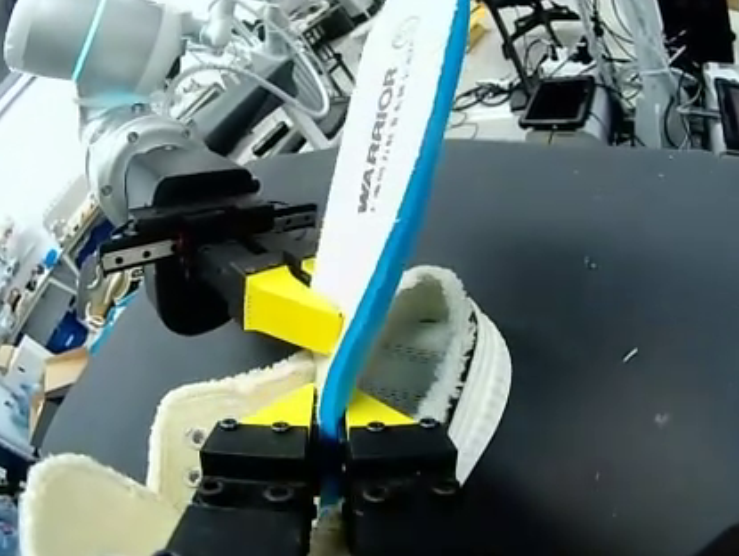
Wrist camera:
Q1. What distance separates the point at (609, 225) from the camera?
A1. 18.0cm

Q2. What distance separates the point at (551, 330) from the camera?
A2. 17.0cm

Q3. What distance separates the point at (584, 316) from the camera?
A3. 16.3cm

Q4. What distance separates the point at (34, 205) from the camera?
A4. 318.7cm

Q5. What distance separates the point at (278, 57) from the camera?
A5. 161.3cm

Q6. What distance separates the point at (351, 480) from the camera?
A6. 8.2cm

